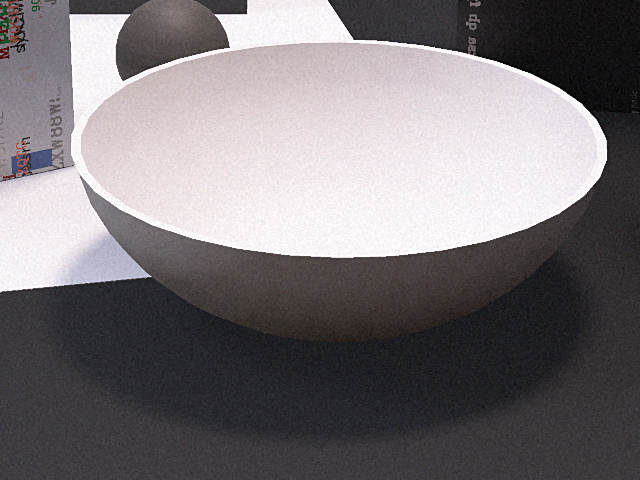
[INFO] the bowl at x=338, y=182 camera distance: 77.3 cm
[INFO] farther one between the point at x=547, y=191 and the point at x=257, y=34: the point at x=257, y=34
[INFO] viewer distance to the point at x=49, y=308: 71.6 cm
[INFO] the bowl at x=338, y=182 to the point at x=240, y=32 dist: 17.4 cm
